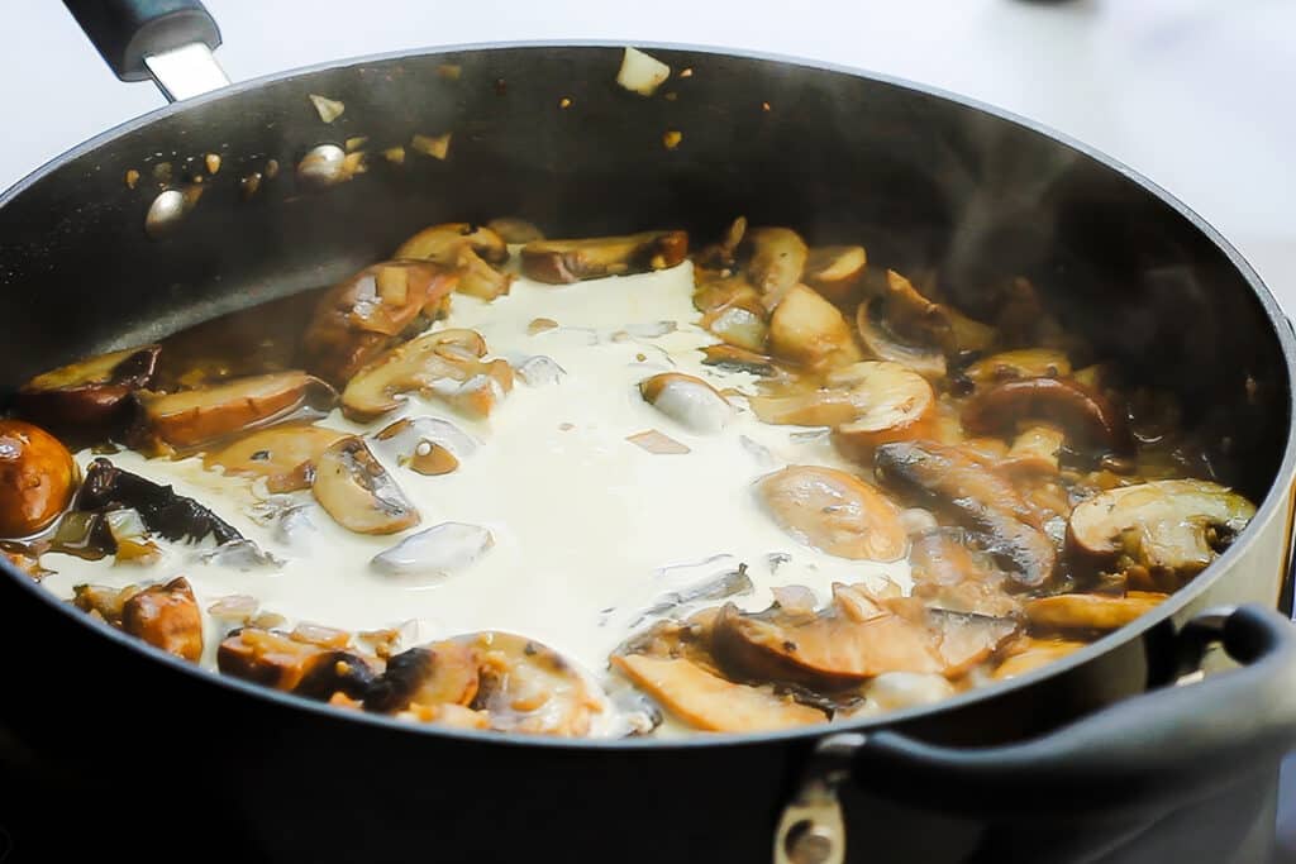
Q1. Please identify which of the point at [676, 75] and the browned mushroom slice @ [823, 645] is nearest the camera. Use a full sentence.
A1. Between the point at [676, 75] and the browned mushroom slice @ [823, 645], the one closer to the camera is the browned mushroom slice @ [823, 645].

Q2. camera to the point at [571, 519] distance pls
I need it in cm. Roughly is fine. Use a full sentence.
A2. The camera sees the point at [571, 519] at a depth of 48 centimeters.

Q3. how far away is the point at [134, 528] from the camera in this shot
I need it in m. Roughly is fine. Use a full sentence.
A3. The range from the camera to the point at [134, 528] is 0.47 meters.

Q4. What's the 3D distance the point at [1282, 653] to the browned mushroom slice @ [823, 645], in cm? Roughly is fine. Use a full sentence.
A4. The vector from the point at [1282, 653] to the browned mushroom slice @ [823, 645] has a length of 10 centimeters.

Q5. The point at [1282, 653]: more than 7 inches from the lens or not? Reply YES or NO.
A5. YES

